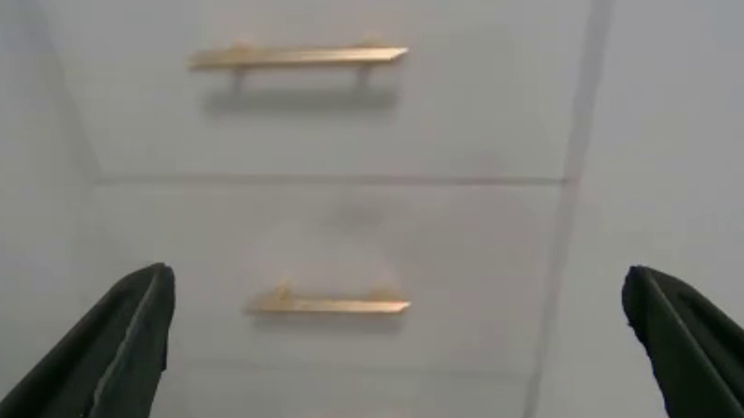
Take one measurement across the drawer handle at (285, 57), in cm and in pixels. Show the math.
Actual size: about 15.3 cm
Endpoints: (191, 57), (400, 57)
Apparent size = 400 - 191 = 209 px
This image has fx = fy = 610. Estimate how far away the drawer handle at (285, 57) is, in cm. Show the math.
Distance = focal length * actual size / apparent size = 610 * 15.3 / 209 = 44.7 cm
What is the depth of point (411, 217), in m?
0.52
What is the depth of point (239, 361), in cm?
68.5
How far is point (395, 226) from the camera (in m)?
0.53
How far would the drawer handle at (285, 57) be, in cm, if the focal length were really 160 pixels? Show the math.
Distance = focal length * actual size / apparent size = 160 * 15.3 / 209 = 11.7 cm
